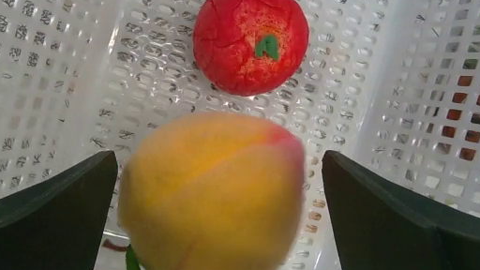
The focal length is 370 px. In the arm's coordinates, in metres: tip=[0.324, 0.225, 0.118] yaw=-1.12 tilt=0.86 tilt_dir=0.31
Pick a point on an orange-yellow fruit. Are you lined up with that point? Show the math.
Orange-yellow fruit: at (212, 203)
Spot straight below the gripper: (218, 160)
Error right in the image ≈ -0.005 m
Error up in the image ≈ -0.012 m
Image right, in the arm's axes = (cos(yaw), sin(yaw)) = (cos(-1.12), sin(-1.12)) = (0.436, -0.900)
Image up, in the arm's axes = (-sin(yaw), cos(yaw)) = (0.900, 0.436)
Move = error right × image right + error up × image up = -0.005 × (0.436, -0.900) + (-0.012) × (0.900, 0.436) = (-0.013, -0.001) m
New position = tip + move = (0.324, 0.225) + (-0.013, -0.001) = (0.311, 0.224) m
Distance to move = √((-0.013)² + (-0.001)²) = 0.013 m
Lined up (within 0.02 m)? 0.013 < 0.02, so yes
